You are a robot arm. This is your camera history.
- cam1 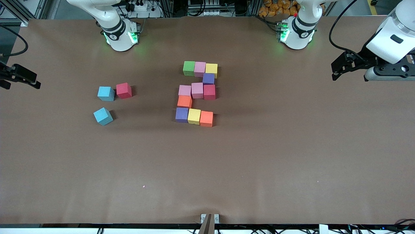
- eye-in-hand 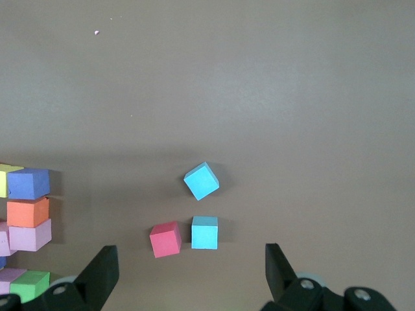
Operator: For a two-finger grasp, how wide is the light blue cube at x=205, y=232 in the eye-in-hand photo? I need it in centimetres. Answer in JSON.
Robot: {"estimate_cm": 6.3}
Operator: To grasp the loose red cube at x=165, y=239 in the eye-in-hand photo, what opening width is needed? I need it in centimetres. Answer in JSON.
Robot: {"estimate_cm": 7.0}
